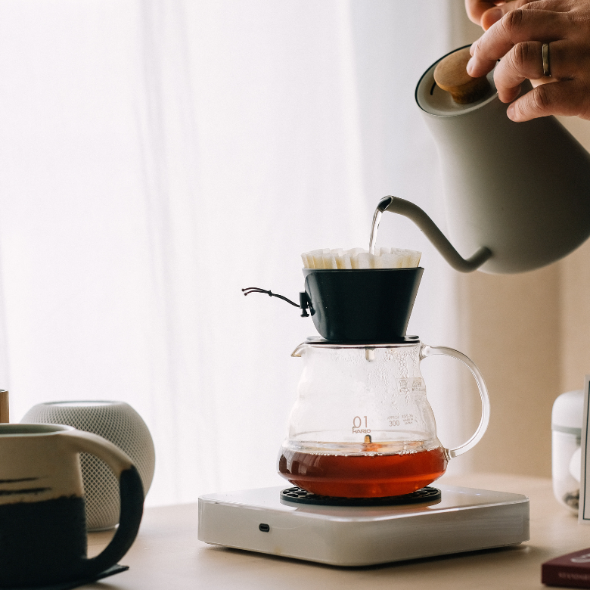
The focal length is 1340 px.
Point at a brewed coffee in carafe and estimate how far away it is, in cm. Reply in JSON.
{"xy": [366, 420], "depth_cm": 86.9}
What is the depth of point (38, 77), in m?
1.293
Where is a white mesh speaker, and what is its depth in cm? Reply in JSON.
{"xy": [91, 466], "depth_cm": 96.2}
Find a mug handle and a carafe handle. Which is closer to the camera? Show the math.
Mug handle: at (125, 489), depth ≈ 76.7 cm
Carafe handle: at (480, 388), depth ≈ 88.6 cm
Comparison: 76.7 < 88.6
Closer: mug handle
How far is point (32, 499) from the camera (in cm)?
75.3
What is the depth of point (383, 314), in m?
0.867
